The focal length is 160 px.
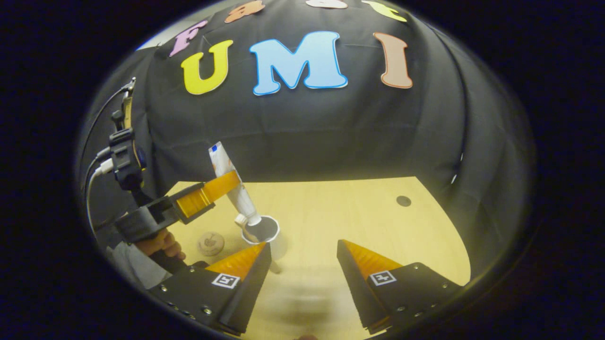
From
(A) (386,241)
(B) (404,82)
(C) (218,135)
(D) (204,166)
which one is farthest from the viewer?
(D) (204,166)

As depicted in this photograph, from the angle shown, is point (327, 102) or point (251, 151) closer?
point (327, 102)

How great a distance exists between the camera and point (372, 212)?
1.319ft

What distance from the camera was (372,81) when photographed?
0.44m

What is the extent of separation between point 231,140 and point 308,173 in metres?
0.41

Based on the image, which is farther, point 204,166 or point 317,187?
point 204,166

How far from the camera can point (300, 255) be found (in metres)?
0.31

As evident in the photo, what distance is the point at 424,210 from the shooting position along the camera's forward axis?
365 millimetres

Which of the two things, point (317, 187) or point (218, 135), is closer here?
point (317, 187)

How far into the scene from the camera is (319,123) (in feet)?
1.87

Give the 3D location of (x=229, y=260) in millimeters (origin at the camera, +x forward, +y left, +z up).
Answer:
(94, 61, -81)

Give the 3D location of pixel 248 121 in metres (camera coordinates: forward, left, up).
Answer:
(0.585, 0.238, 0.258)

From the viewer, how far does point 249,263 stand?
9.4cm

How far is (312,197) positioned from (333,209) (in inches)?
3.52

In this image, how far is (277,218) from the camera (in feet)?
1.37

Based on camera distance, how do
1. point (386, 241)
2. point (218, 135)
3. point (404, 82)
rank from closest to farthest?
point (386, 241)
point (404, 82)
point (218, 135)

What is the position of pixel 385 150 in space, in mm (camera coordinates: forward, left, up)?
(597, -361, 119)

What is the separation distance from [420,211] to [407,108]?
46.4cm

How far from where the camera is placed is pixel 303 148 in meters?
0.64

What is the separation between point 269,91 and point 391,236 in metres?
0.69

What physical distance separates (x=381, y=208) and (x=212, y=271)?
45.4cm

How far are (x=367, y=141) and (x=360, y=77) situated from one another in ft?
1.00

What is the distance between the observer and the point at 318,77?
1.509ft
